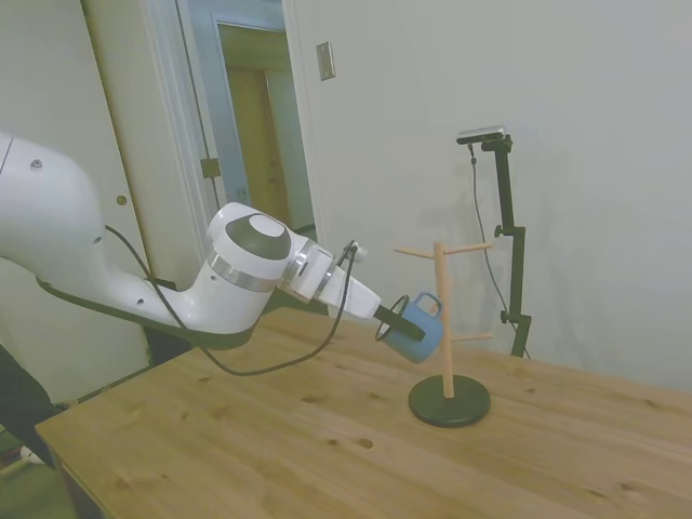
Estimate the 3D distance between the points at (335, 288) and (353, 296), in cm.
2.5
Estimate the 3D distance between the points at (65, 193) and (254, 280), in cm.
21.3
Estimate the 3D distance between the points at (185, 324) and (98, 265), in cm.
12.7
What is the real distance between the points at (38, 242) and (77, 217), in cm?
3.8
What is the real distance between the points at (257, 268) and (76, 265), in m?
0.18
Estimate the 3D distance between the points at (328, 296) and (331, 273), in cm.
3.2
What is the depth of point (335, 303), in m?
0.55
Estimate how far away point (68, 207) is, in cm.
38.5
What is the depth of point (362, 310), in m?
0.55
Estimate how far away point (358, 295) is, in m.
0.55
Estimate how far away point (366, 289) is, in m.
0.55
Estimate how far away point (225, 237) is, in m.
0.51
